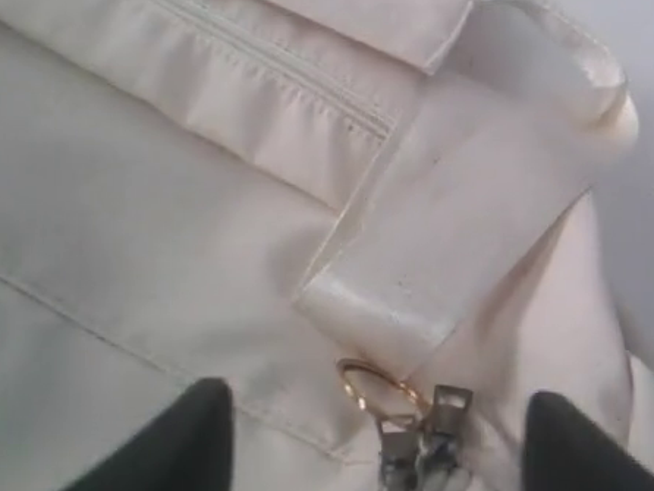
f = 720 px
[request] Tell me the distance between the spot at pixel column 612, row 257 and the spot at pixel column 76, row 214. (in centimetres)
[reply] 20.7 centimeters
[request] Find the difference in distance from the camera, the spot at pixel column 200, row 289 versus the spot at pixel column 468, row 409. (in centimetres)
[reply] 4.0 centimeters
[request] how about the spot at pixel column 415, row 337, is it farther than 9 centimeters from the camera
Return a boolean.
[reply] true
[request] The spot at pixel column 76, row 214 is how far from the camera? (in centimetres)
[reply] 25.9 centimeters
